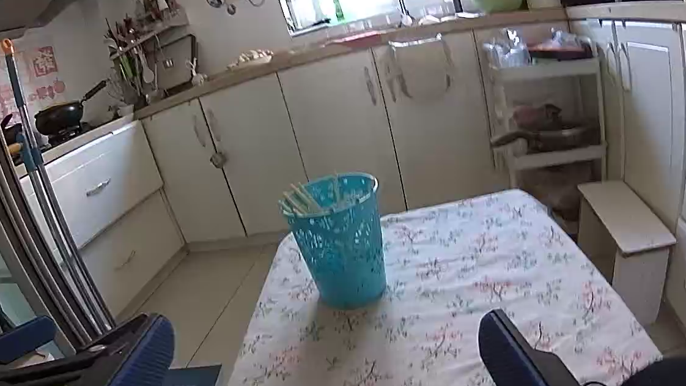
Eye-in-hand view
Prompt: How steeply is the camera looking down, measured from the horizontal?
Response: 20°.

